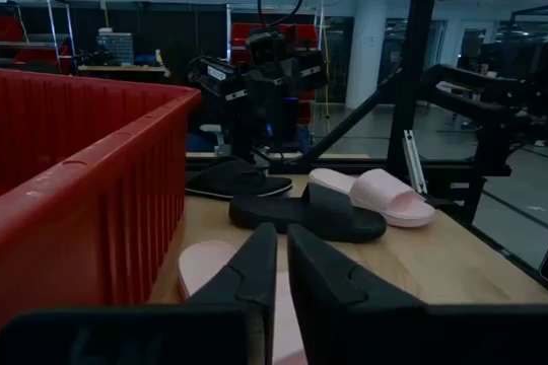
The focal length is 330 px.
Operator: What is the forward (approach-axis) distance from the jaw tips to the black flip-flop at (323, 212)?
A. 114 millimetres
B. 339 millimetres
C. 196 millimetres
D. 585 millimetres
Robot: B. 339 millimetres
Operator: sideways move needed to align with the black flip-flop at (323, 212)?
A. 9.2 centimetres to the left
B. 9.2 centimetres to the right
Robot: B. 9.2 centimetres to the right
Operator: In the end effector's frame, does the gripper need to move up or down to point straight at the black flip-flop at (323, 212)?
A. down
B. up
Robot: A. down
